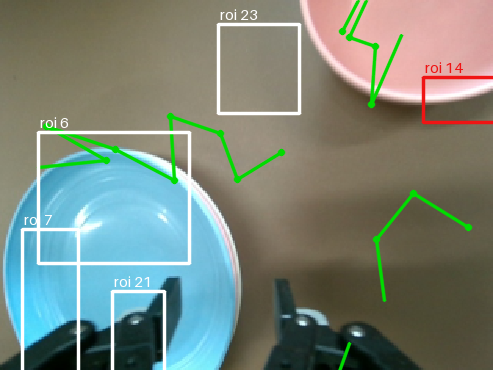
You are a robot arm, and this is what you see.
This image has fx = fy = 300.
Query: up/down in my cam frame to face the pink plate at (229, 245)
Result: Up.
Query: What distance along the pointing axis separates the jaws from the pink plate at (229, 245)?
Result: Approx. 4.2cm.
